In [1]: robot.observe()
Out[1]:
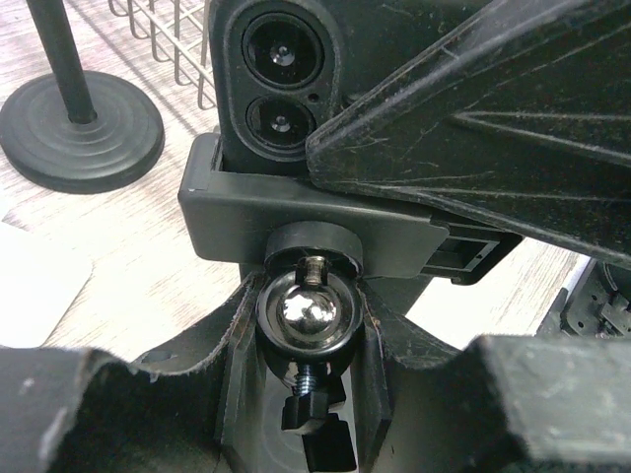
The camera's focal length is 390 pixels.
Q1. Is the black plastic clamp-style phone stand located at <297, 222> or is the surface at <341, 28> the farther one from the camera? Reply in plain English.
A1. Checking the black plastic clamp-style phone stand located at <297, 222> against the surface at <341, 28>, the farther from the camera turns out to be the black plastic clamp-style phone stand located at <297, 222>.

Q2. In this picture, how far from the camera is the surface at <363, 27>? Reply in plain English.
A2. The range from the camera to the surface at <363, 27> is 74 mm.

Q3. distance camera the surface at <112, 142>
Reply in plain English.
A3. The distance from the camera to the surface at <112, 142> is 286 mm.

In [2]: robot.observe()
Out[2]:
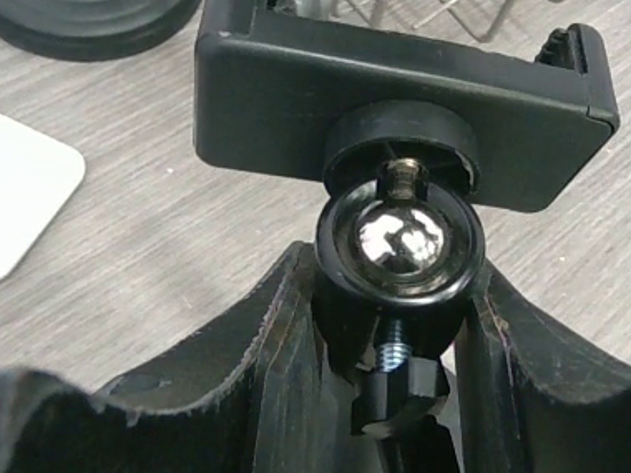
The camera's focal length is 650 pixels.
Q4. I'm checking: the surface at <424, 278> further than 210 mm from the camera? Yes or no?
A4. No.

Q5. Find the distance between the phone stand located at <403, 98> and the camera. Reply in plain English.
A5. The camera is separated from the phone stand located at <403, 98> by 104 mm.

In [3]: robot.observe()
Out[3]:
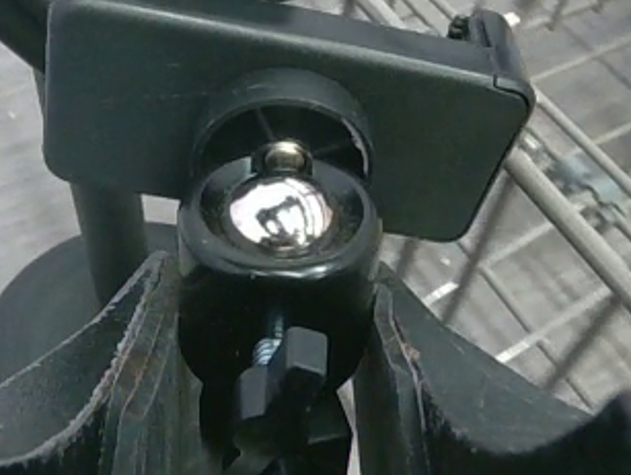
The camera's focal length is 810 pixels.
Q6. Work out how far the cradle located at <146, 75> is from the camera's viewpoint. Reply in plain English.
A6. The camera sees the cradle located at <146, 75> at a depth of 108 mm.

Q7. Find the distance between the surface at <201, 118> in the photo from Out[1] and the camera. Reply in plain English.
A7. The distance from the camera to the surface at <201, 118> in the photo from Out[1] is 341 mm.

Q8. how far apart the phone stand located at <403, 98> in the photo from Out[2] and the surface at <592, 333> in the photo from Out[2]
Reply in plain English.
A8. distance from the phone stand located at <403, 98> in the photo from Out[2] to the surface at <592, 333> in the photo from Out[2] is roughly 231 mm

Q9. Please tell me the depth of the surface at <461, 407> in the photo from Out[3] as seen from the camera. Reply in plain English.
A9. The z-distance from the camera to the surface at <461, 407> in the photo from Out[3] is 81 mm.

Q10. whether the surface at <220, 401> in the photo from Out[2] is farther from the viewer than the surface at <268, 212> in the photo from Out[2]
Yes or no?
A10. No.

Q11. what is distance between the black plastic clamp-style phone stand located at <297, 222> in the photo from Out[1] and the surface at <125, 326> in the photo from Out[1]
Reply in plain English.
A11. The direct distance between the black plastic clamp-style phone stand located at <297, 222> in the photo from Out[1] and the surface at <125, 326> in the photo from Out[1] works out to 195 mm.

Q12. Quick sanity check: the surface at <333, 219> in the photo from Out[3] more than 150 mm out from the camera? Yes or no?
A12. No.

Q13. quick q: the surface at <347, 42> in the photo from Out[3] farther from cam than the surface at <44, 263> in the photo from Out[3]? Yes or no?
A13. No.

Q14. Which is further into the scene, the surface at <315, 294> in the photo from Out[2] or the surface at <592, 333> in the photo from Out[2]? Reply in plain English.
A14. When the surface at <315, 294> in the photo from Out[2] and the surface at <592, 333> in the photo from Out[2] are compared by camera distance, the farther is the surface at <592, 333> in the photo from Out[2].

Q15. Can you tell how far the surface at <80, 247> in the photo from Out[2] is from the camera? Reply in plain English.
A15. The surface at <80, 247> in the photo from Out[2] sits 282 mm from the camera.

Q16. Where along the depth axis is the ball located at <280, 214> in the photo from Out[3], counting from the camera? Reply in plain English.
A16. The estimated depth of the ball located at <280, 214> in the photo from Out[3] from the camera is 104 mm.

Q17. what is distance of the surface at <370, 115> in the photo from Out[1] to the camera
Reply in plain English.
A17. The surface at <370, 115> in the photo from Out[1] lies at roughly 79 mm from the camera.

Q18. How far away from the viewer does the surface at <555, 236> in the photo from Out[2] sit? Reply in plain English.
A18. The surface at <555, 236> in the photo from Out[2] appears at a camera distance of 311 mm.

